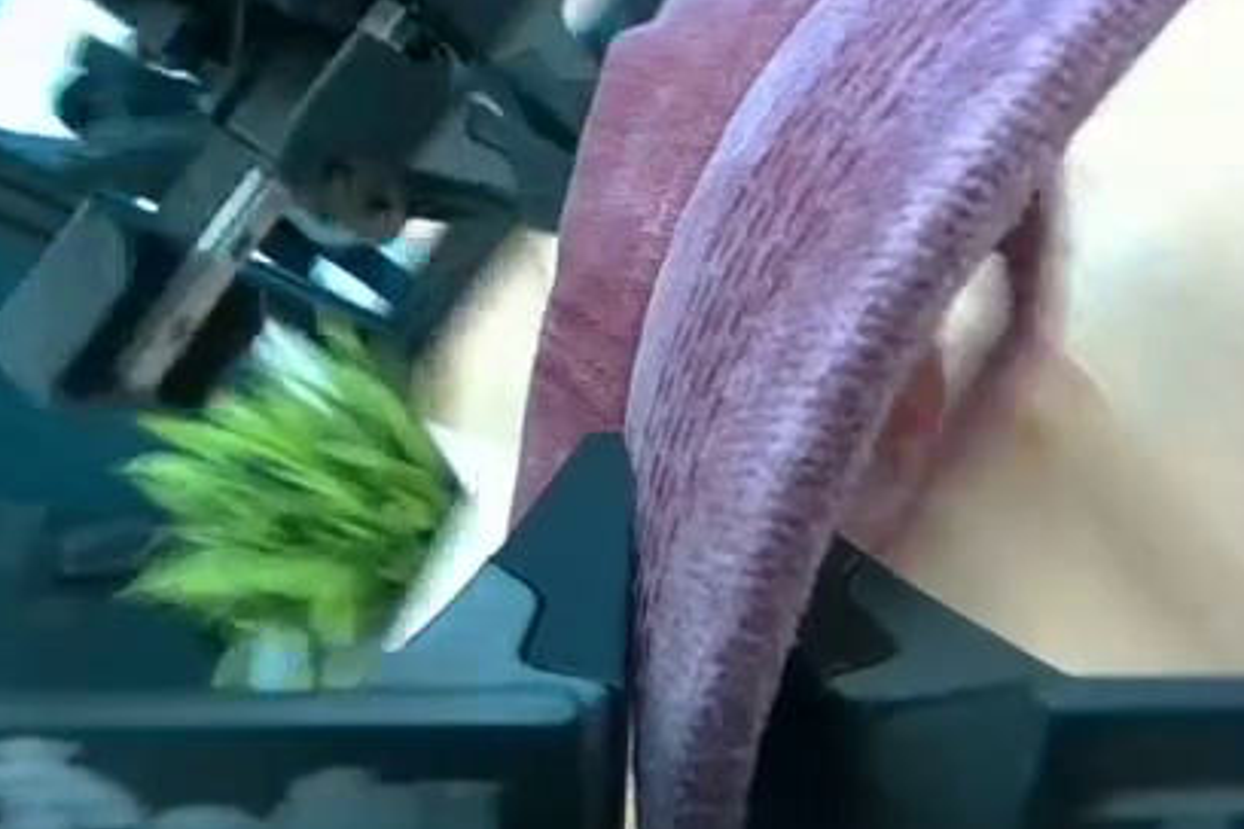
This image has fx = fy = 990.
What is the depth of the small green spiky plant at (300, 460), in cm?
32.8
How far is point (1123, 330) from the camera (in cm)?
24.2
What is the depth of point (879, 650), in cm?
6.1
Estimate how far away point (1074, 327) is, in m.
0.254
